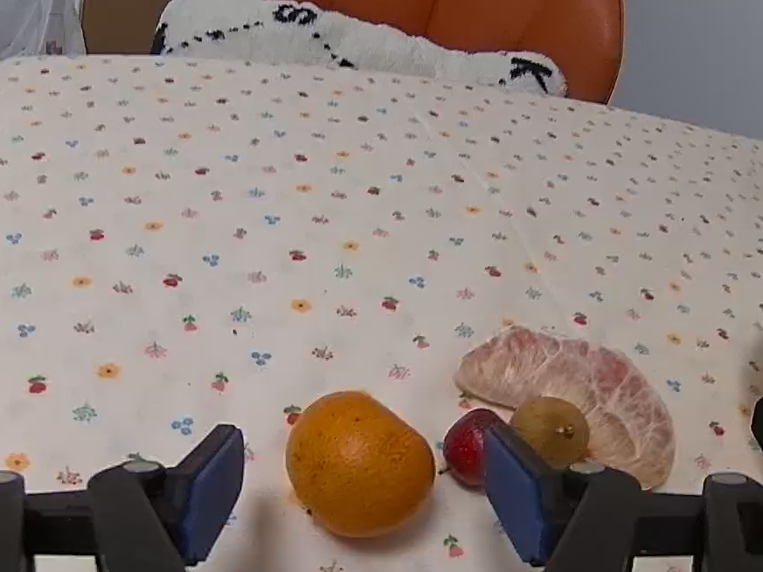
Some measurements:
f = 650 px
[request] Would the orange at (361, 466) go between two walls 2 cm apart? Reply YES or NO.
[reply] NO
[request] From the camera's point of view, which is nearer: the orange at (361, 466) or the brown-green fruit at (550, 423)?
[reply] the orange
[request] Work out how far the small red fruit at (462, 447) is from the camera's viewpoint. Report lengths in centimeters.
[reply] 19.6 cm
